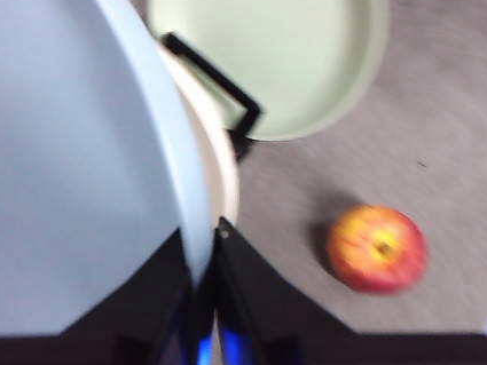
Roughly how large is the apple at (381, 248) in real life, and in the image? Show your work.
Actual size ≈ 7.3 cm
Opposite edges: (327, 248), (425, 248)
Apparent size = 425 - 327 = 98 px
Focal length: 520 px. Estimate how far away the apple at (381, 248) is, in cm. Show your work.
Distance from the camera = focal length * actual size / apparent size = 520 * 7.3 / 98 = 38.7 cm
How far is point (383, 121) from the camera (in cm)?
51.4
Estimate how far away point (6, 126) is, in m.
0.173
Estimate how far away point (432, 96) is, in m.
0.531
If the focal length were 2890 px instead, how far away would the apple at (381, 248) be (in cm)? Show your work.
Distance from the camera = focal length * actual size / apparent size = 2890 * 7.3 / 98 = 215.3 cm
